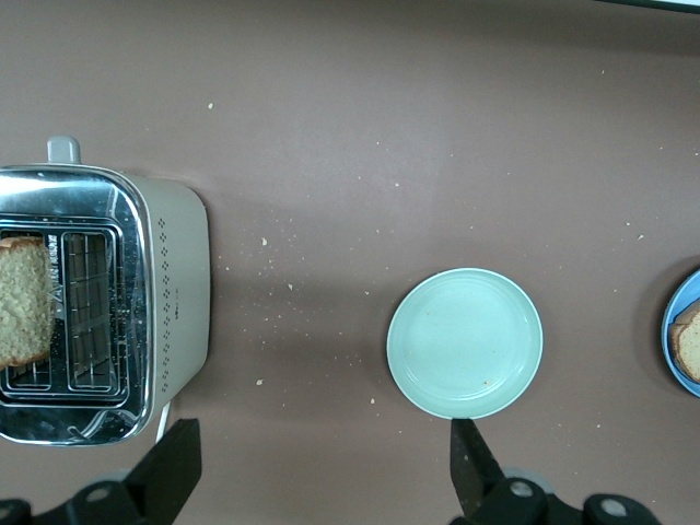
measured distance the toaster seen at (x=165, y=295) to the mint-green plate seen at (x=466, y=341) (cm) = 36.6
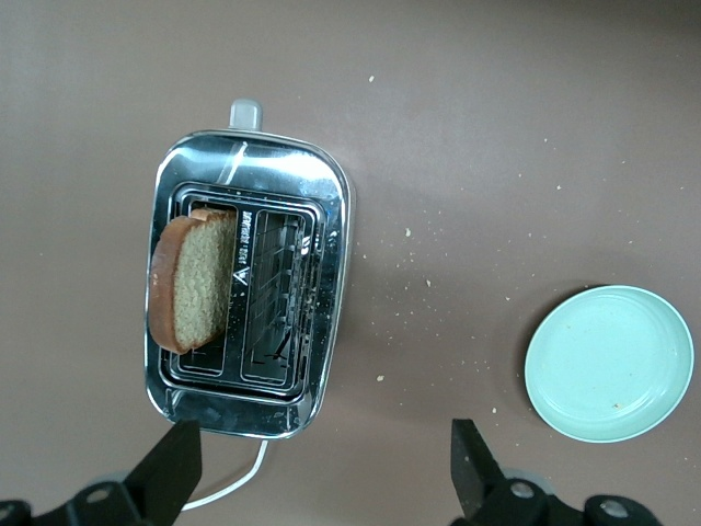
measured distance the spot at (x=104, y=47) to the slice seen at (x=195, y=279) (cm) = 34.6
